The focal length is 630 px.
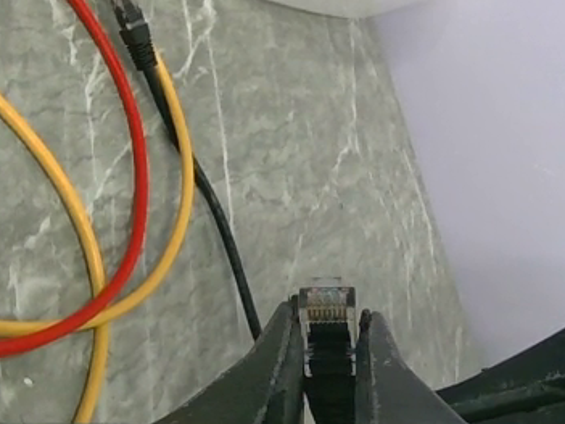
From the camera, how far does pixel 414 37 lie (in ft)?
2.556

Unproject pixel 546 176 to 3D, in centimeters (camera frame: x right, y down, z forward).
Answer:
(31.5, -4.3, 72.3)

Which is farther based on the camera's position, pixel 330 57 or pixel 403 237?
pixel 403 237

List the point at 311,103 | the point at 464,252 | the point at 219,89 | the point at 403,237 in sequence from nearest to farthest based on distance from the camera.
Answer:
1. the point at 219,89
2. the point at 311,103
3. the point at 403,237
4. the point at 464,252

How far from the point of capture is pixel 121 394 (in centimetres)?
28.9

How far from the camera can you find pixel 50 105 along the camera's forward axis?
0.303m

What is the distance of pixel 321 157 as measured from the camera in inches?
20.97

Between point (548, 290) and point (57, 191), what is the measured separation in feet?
2.063

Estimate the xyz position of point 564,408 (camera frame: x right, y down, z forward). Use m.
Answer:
(0.072, 0.051, 0.152)

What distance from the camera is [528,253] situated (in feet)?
2.450

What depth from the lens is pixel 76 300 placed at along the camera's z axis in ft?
0.930

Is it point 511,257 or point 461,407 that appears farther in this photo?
point 511,257

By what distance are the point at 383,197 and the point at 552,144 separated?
0.786 ft

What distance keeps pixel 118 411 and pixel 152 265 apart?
0.076m

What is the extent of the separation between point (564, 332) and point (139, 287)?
7.77 inches

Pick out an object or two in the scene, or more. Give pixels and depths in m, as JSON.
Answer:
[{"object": "plug", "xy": [327, 303], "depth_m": 0.126}]

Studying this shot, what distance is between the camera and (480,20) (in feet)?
2.418

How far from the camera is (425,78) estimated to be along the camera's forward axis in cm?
77.9
